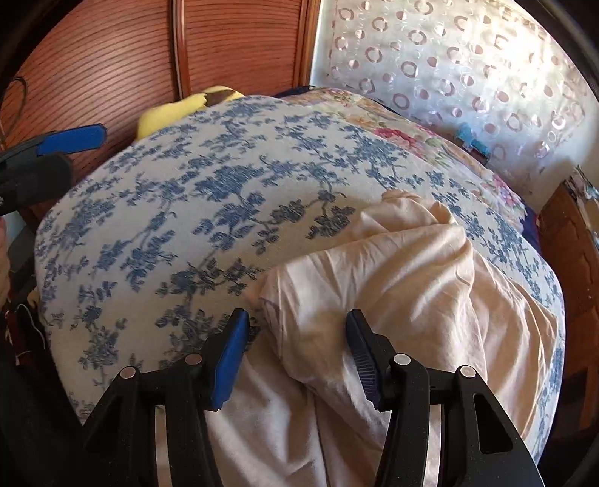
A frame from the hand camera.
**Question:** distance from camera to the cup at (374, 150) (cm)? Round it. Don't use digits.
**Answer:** Can't see any cup

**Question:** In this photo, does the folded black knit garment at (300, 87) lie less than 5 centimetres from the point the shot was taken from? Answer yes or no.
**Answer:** Not visible

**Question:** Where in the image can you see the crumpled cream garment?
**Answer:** (404, 270)

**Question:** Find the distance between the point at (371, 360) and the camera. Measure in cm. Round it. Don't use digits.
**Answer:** Seven centimetres

